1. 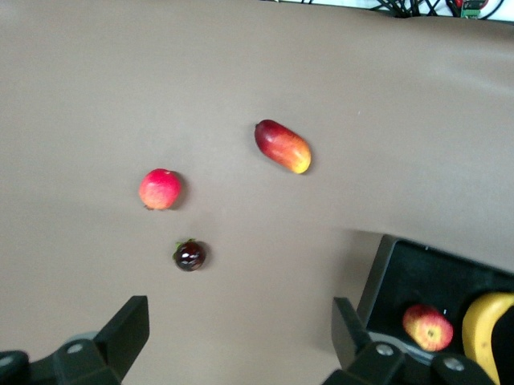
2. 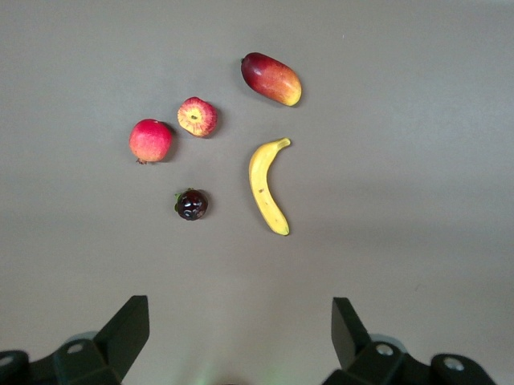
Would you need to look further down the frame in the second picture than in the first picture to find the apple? no
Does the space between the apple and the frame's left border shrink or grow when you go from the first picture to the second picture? shrink
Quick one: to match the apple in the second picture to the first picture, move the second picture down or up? down
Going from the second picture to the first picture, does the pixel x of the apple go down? no
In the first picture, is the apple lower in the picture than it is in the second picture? yes
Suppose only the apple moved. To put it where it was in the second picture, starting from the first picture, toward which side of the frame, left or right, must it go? left
